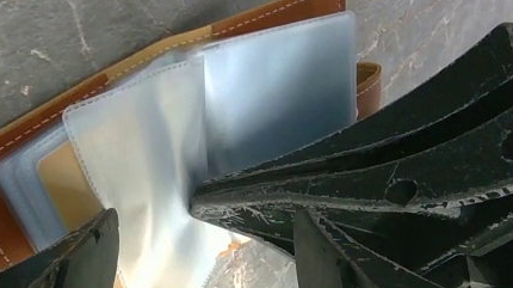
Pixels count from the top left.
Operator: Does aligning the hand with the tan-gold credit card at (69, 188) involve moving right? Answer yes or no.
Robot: No
